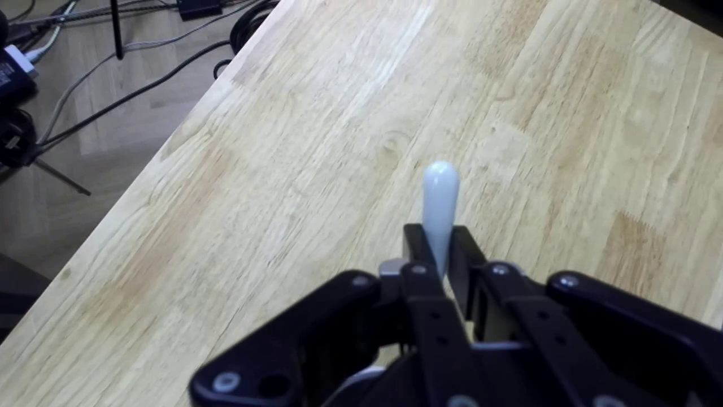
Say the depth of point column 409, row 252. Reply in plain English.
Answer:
That's 15.0 centimeters.
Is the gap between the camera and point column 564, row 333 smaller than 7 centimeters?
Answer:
no
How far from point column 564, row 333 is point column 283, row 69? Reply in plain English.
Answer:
Looks like 37.3 centimeters.
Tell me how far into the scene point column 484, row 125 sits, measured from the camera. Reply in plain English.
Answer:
Close to 40.5 centimeters.
